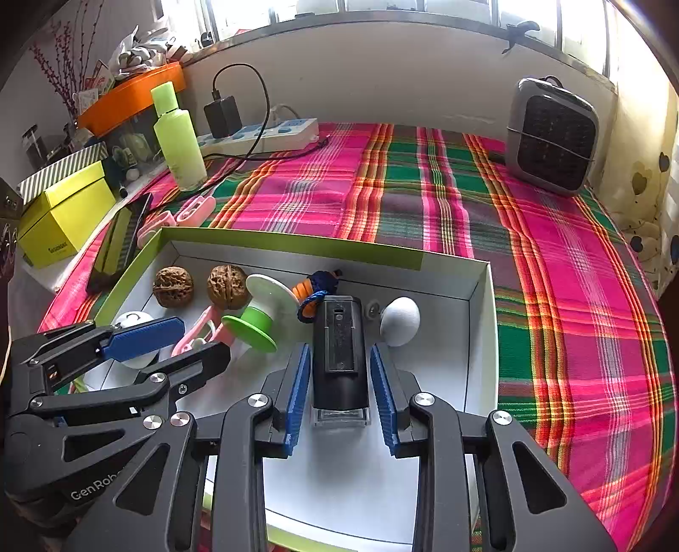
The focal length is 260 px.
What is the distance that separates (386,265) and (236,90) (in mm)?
543

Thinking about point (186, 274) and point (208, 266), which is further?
point (208, 266)

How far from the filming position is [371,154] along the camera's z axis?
287 mm

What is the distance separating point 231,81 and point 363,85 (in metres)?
0.28

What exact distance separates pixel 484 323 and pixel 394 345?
0.05 meters

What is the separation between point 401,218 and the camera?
0.663 ft

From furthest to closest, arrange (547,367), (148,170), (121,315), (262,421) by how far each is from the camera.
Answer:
(148,170), (121,315), (547,367), (262,421)

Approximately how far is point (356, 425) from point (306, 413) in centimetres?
2.6

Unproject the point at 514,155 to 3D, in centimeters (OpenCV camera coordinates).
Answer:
(20.3, -14.9, 22.0)

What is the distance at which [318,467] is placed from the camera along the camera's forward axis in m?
0.10

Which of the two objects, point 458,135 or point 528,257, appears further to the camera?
point 458,135

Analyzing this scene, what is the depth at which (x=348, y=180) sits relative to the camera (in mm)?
250

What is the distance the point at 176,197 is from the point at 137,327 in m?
0.24

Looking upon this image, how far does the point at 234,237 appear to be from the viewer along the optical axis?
164 mm

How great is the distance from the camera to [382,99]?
0.39 metres

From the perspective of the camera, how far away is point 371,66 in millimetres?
343

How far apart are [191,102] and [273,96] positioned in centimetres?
22.1

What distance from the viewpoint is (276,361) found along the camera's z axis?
13.8 centimetres

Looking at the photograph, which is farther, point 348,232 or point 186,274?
point 348,232

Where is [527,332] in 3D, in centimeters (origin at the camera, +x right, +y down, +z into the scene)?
(11.9, 3.0, 13.0)

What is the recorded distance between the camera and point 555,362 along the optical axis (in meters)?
0.11

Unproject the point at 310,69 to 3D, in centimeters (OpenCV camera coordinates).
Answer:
(-5.0, -40.8, 36.7)

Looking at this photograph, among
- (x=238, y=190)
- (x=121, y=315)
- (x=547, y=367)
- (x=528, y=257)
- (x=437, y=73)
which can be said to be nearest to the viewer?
(x=547, y=367)
